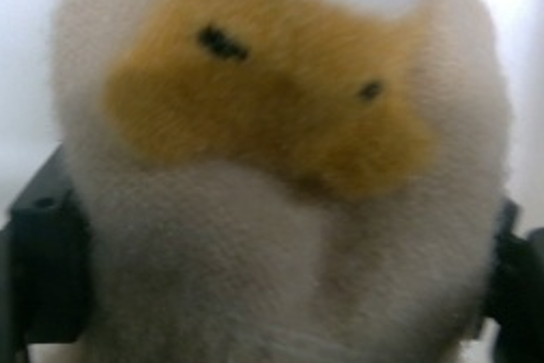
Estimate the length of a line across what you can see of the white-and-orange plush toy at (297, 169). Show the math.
Actual size: about 6.8 cm
Edge pixels: (69, 169), (502, 169)
Apparent size = 502 - 69 = 433 px
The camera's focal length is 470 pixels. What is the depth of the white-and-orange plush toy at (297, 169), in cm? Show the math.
Depth = focal length * actual size / apparent size = 470 * 6.8 / 433 = 7.4 cm
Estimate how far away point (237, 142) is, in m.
0.071
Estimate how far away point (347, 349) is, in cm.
7.1
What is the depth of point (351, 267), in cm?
7.2
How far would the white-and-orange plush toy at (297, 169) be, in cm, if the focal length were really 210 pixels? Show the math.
Depth = focal length * actual size / apparent size = 210 * 6.8 / 433 = 3.3 cm
